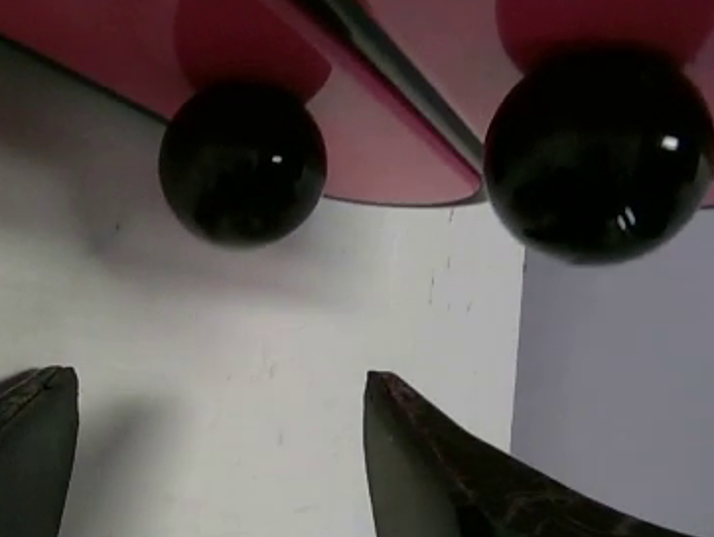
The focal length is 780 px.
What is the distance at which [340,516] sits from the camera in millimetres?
278

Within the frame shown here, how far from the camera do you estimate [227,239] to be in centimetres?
13.8

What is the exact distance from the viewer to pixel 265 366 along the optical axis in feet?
0.734

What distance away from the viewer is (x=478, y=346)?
443 mm

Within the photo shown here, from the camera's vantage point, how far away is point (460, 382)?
0.415 m

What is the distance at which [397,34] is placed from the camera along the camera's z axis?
0.110 m

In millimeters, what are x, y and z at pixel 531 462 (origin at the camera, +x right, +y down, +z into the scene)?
(121, 137, 561)

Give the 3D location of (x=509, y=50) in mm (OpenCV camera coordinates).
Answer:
(21, -30, 112)

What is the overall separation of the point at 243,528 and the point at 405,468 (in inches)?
4.89

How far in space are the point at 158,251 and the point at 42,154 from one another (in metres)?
0.041

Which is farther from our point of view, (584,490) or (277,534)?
(584,490)

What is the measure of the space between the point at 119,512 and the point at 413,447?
90 mm

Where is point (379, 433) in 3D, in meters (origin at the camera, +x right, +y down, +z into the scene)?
(0.003, 0.027, 0.127)

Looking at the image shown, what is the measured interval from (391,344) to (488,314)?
0.158 metres

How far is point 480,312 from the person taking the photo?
444mm

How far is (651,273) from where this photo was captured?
0.549 meters

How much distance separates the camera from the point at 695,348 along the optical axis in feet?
1.754

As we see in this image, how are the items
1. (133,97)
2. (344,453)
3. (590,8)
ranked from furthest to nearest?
(344,453) → (133,97) → (590,8)

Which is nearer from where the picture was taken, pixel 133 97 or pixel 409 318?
pixel 133 97

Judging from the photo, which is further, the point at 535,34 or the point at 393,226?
the point at 393,226

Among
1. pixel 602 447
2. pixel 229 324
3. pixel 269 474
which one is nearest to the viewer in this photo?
pixel 229 324

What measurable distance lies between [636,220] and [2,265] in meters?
0.103

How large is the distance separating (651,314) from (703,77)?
1.502 ft
